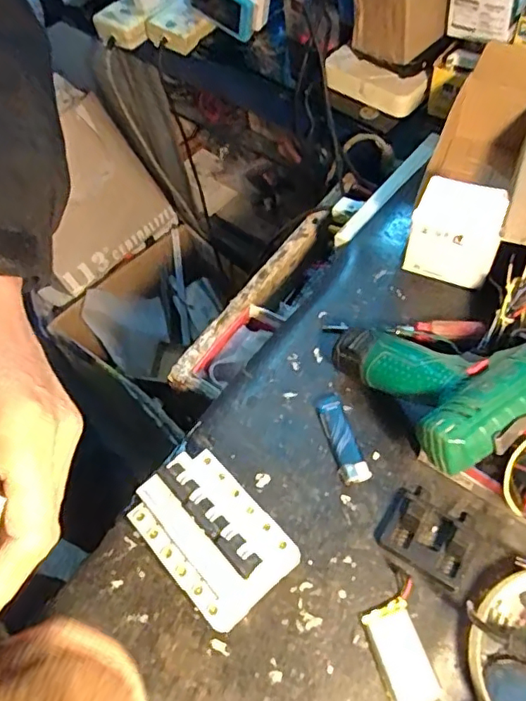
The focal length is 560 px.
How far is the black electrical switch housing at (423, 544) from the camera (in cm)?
43.4
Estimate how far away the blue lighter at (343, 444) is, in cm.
48.4
